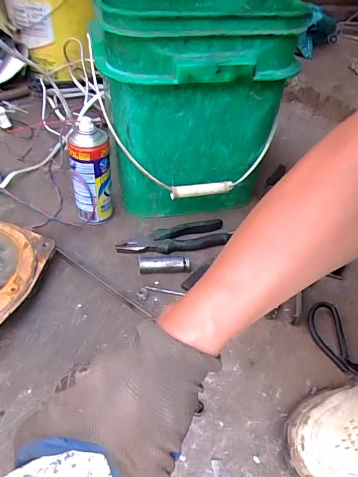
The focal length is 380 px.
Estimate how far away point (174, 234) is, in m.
0.643
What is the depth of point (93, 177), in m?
0.616
